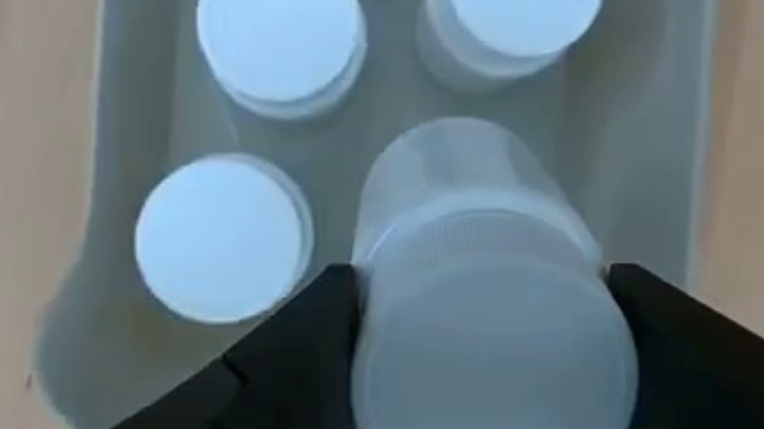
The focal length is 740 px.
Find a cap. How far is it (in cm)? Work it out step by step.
Pixel: (226, 225)
Opposite edges: (140, 266), (308, 210)
Apparent size = sqrt((308 - 140)**2 + (266 - 210)**2) = 177 px
Real size ~ 3.9 cm
Depth = focal length * real size / apparent size = 740 * 3.9 / 177 = 16.3 cm
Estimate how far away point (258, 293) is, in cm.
16.6
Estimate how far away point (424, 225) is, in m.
0.101
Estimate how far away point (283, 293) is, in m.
0.167
